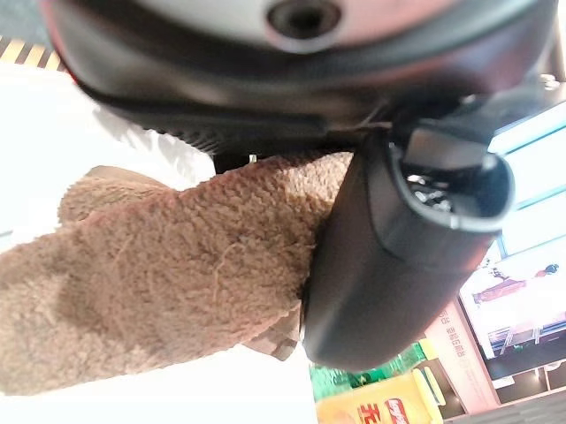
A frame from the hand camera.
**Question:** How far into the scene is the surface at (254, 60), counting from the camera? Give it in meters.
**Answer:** Approx. 0.051 meters

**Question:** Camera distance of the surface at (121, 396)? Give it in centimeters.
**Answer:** Approx. 22.1 centimeters

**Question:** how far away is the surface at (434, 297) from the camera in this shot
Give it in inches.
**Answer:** Approx. 2.5 inches

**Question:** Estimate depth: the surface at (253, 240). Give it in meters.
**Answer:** Approx. 0.076 meters

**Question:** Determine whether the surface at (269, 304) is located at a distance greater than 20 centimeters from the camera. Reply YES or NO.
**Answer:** NO

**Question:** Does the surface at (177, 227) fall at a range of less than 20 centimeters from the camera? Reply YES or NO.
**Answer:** YES

